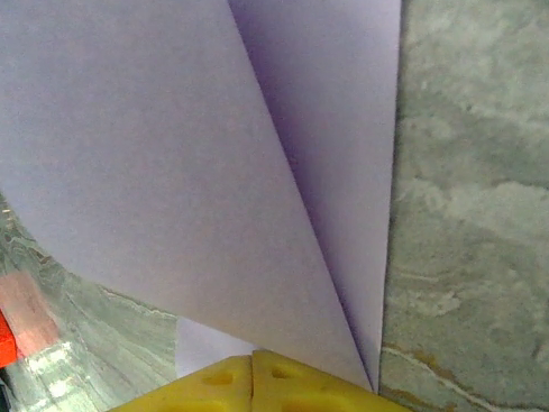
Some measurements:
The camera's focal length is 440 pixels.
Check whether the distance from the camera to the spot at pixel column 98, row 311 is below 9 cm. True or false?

False.

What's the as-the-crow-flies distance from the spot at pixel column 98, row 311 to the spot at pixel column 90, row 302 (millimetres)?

7 mm.

